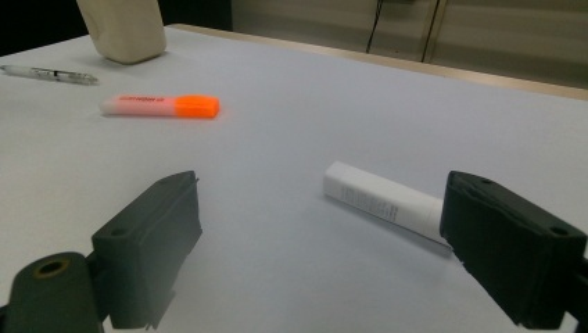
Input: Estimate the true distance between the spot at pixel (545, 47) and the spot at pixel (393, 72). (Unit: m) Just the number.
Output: 1.244
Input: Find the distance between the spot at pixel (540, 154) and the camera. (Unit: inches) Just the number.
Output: 9.9
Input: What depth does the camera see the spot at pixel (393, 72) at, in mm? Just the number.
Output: 394
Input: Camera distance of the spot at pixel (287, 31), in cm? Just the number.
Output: 159.0
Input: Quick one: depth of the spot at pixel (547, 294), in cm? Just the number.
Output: 6.3
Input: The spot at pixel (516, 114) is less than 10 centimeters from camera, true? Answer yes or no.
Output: no
